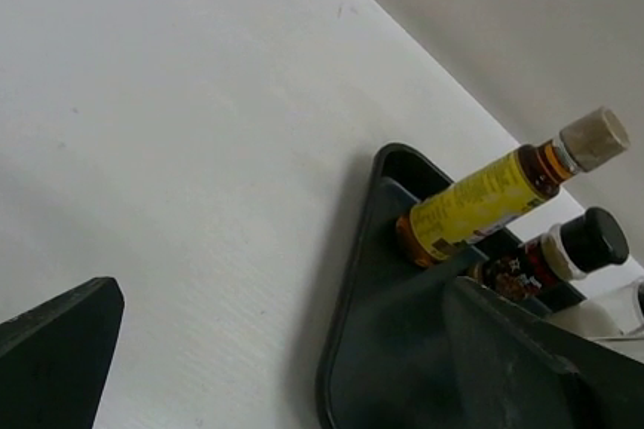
> From this photo, how wide is the amber yellow-labelled bottle seen at (514,184)? (Unit: inches)
1.4
> what length is the amber yellow-labelled bottle seen at (514,184)
(Unit: inches)
6.0
> will need to grip the black cap seen at (594,239), how wide is it
(Unit: inches)
1.5
